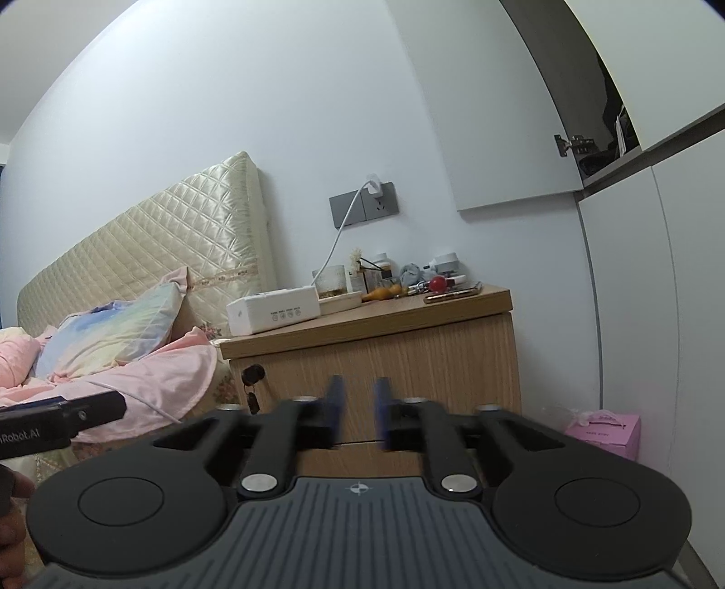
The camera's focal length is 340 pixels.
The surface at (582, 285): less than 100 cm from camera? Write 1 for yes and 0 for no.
1
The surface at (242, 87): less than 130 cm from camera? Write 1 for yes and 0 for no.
1
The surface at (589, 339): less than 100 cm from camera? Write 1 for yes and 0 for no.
1
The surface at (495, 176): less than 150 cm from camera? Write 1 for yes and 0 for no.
1
